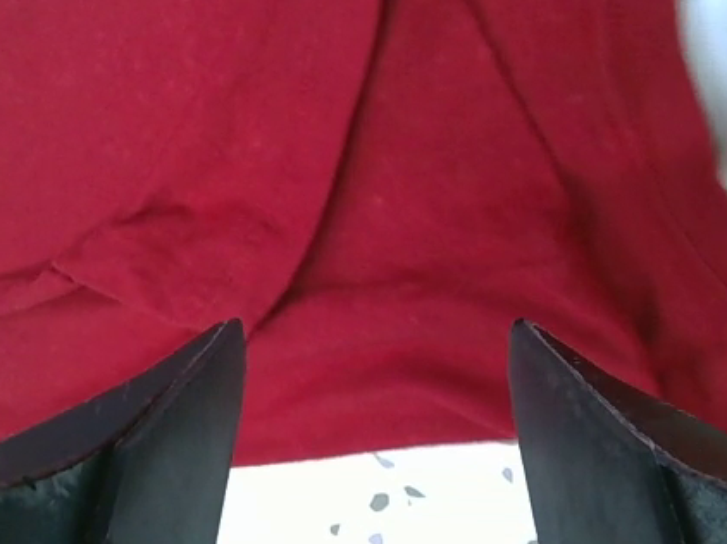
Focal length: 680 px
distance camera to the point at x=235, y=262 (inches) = 10
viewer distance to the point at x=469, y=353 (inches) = 10
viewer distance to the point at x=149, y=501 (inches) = 3
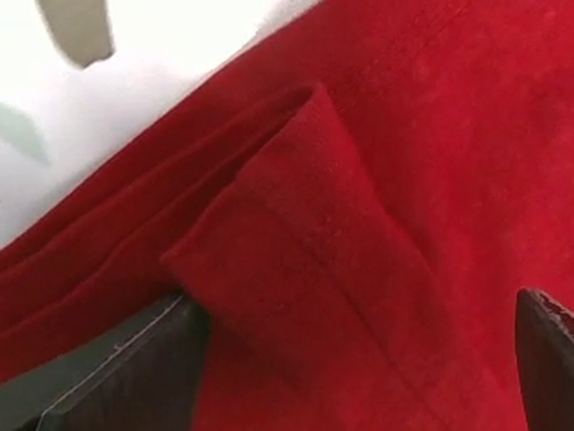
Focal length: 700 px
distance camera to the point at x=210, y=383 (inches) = 7
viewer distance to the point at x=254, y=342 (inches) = 6
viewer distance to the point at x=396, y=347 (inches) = 7
